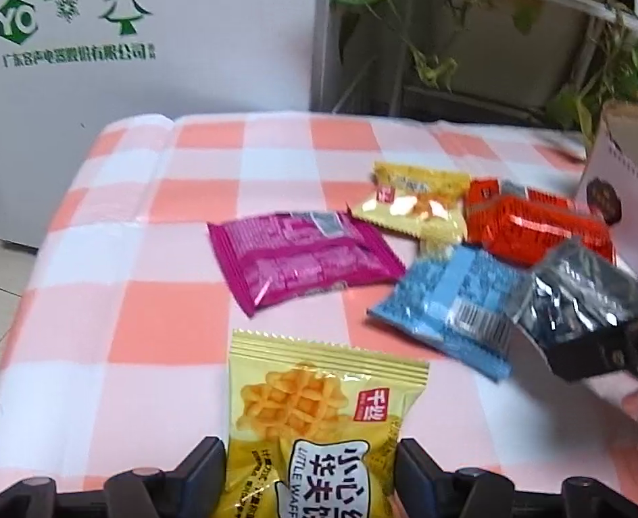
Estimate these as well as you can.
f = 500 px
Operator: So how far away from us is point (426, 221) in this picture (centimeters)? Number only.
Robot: 28.9
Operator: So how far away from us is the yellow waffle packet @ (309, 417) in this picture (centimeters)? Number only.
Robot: 14.5
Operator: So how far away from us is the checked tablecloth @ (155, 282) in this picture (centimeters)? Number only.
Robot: 25.4
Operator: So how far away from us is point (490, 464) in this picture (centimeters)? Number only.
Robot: 18.2
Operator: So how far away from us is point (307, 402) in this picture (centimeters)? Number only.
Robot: 15.0
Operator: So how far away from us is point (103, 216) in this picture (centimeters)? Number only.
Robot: 30.2
